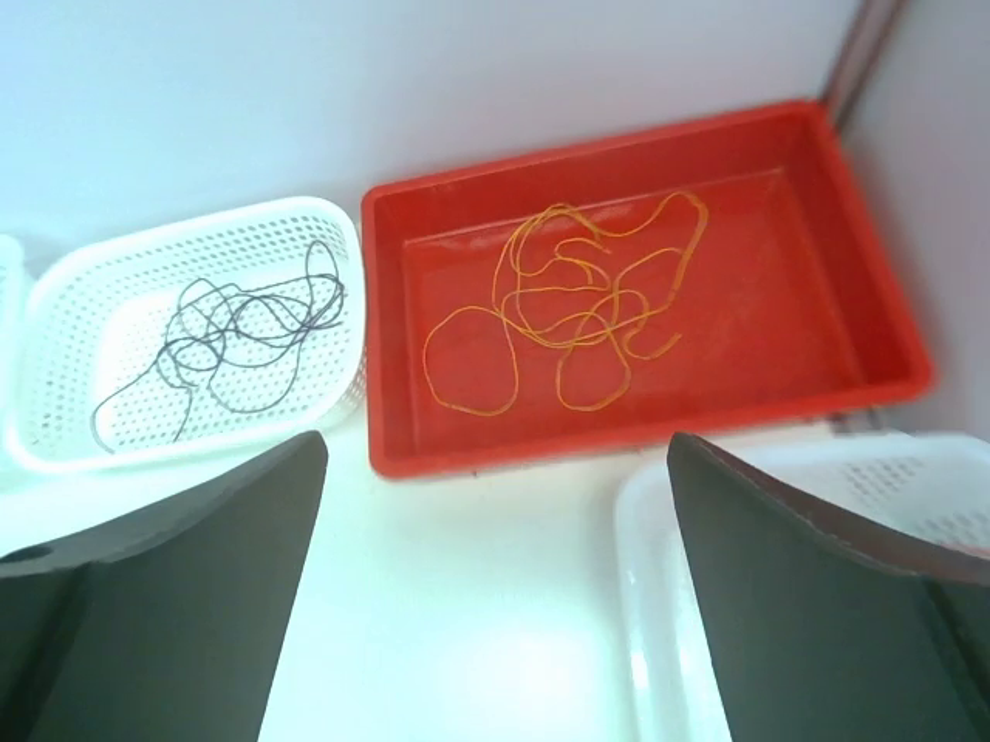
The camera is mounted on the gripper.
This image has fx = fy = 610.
Question: Report the depth value at the red tray at [789, 316].
Answer: About 55 cm from the camera.

Question: I'd like the real length of the red tray at [789, 316], please.
Answer: Estimated 43 cm.

